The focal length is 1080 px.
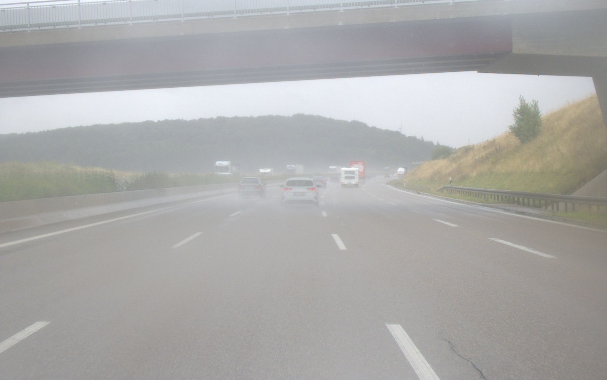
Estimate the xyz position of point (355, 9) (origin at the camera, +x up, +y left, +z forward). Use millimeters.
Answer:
(7234, -2246, 44835)

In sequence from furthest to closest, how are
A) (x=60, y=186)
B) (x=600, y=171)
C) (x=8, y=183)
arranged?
1. (x=600, y=171)
2. (x=60, y=186)
3. (x=8, y=183)

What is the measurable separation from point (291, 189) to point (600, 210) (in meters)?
14.2

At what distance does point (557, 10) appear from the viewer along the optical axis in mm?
43390

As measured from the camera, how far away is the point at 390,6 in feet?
146

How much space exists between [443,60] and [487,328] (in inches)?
1522

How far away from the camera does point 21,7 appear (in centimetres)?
4648

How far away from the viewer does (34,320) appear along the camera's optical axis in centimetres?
1124

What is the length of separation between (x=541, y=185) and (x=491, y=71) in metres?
14.7

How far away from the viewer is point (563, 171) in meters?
65.5

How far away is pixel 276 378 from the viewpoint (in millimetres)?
8182

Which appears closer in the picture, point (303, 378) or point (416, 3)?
point (303, 378)

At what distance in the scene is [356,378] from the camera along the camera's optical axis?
8.07 metres

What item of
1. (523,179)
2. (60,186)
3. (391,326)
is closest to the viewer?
(391,326)

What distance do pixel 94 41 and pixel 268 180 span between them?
25.8 metres

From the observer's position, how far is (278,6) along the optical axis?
4522 cm

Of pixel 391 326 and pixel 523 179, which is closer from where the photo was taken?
pixel 391 326

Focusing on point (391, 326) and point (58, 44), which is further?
point (58, 44)

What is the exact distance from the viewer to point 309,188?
4916cm

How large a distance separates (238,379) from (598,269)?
35.9ft

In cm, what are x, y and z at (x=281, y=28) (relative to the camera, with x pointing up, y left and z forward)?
(649, 84, 4504)

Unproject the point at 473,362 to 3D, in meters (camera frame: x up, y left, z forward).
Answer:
(-1.42, -1.40, 8.83)

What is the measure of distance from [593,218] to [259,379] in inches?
1252
